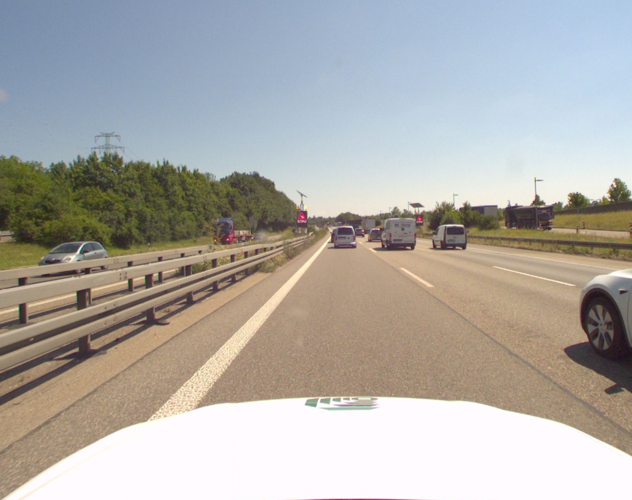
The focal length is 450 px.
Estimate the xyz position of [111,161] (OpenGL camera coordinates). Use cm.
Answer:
(-2876, 1241, -6384)

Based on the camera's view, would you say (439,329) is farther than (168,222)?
No

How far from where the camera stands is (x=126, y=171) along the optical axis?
215 feet

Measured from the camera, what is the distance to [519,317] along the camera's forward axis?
295 inches

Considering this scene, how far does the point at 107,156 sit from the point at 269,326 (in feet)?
214

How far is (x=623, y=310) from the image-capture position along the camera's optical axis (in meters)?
4.78

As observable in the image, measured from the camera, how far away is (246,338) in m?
6.50

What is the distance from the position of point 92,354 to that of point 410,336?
13.8ft

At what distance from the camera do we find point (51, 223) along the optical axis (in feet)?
146

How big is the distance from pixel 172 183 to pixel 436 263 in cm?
6256

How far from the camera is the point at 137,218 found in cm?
6024

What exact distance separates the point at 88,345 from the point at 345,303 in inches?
191

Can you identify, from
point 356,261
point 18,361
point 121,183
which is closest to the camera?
point 18,361

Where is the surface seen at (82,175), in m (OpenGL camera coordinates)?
(-30.10, 9.53, -58.77)

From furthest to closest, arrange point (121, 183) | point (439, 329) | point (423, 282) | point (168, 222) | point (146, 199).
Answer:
point (168, 222) → point (146, 199) → point (121, 183) → point (423, 282) → point (439, 329)

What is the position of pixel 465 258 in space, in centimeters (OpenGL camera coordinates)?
(731, -41, -2153)

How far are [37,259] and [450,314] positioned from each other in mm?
41206

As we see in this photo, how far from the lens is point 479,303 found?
8834 millimetres

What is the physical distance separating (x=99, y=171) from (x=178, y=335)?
201 feet

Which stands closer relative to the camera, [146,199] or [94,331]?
[94,331]

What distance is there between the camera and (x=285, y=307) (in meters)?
9.00

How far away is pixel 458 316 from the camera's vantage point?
7650 mm

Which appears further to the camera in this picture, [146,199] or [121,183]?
[146,199]
